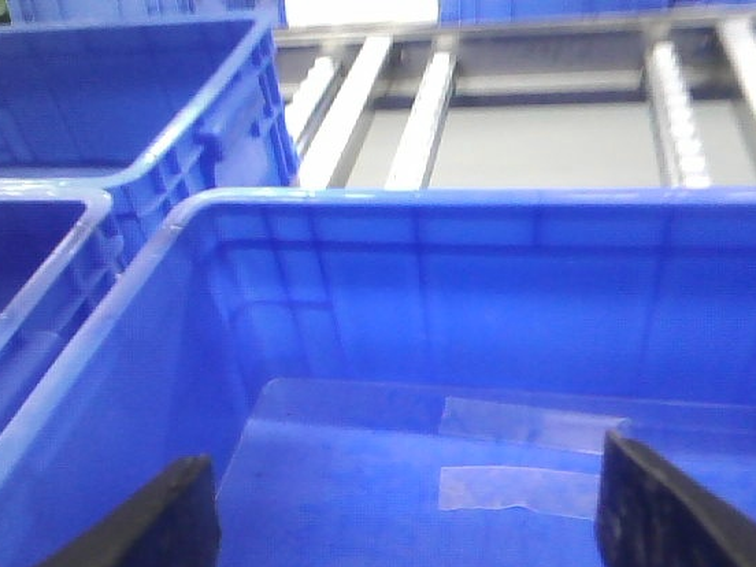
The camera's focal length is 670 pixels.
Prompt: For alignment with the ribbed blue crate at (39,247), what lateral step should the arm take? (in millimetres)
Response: From here, 249 millimetres to the left.

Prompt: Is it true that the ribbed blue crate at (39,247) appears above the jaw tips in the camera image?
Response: Yes.

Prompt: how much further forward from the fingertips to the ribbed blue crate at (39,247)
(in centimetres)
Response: Approximately 35.3 centimetres.

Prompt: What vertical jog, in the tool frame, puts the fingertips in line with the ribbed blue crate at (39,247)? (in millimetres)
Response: Move the gripper 51 millimetres down.

